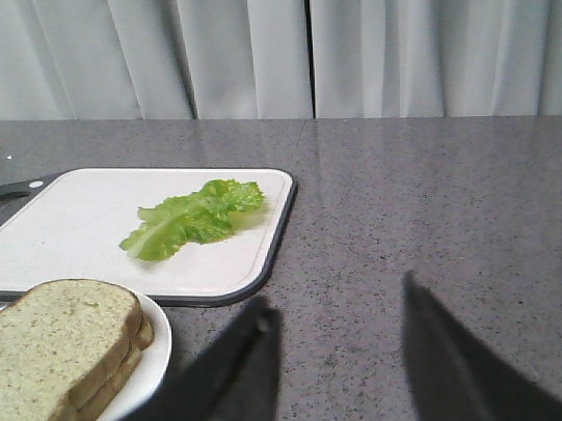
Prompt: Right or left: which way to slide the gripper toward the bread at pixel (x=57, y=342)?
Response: left

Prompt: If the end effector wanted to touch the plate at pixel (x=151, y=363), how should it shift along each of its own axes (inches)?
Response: 5.3 left, then 7.0 down, then 8.2 forward

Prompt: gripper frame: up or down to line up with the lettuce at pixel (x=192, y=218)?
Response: down

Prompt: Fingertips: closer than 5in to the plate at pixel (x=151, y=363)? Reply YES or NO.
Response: NO.

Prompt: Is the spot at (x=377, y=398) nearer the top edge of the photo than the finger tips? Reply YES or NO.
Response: NO.

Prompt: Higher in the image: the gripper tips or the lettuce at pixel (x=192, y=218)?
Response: The lettuce at pixel (x=192, y=218).

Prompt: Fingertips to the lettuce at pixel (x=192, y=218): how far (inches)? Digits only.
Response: 17.2

